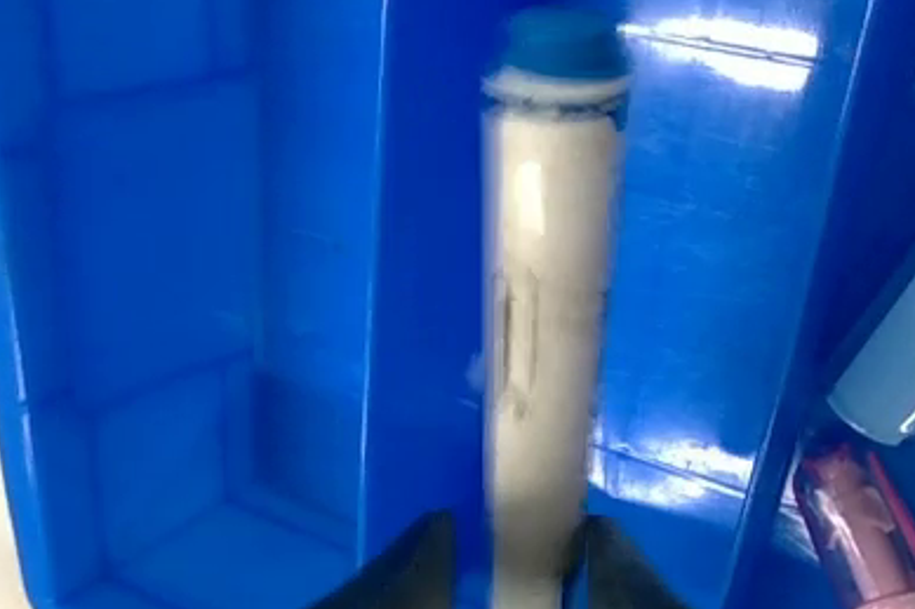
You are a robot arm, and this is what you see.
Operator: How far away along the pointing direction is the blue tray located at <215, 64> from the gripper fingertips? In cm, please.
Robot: around 13.5 cm
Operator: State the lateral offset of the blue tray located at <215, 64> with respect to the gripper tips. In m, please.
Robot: left 0.080 m
